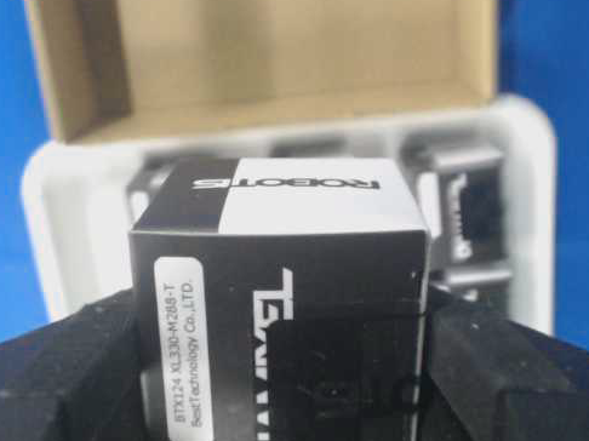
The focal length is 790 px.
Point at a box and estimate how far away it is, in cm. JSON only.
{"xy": [279, 269], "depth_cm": 11.9}
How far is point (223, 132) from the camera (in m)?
0.41
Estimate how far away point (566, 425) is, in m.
0.09
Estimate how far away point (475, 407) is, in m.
0.11
